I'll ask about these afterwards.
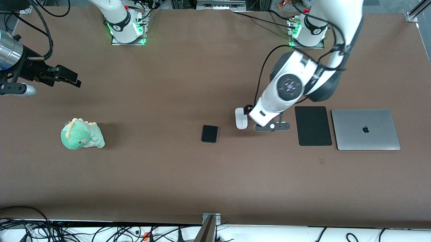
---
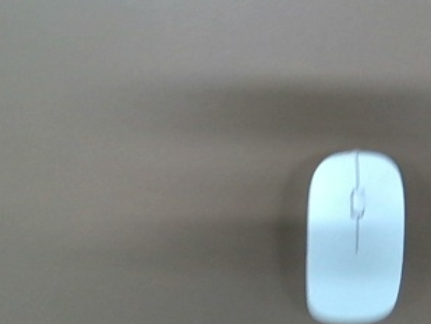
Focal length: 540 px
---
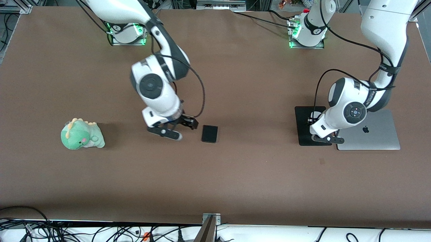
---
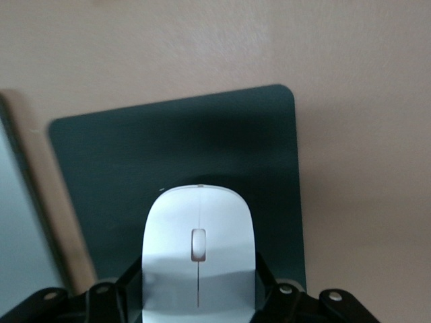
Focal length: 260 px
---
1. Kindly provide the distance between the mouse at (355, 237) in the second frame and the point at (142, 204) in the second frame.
Roughly 13.3 centimeters in a straight line.
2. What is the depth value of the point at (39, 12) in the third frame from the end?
I'd say 31.7 centimeters.
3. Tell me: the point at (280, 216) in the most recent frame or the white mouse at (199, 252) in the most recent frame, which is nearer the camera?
The white mouse at (199, 252) in the most recent frame, by the look of it.
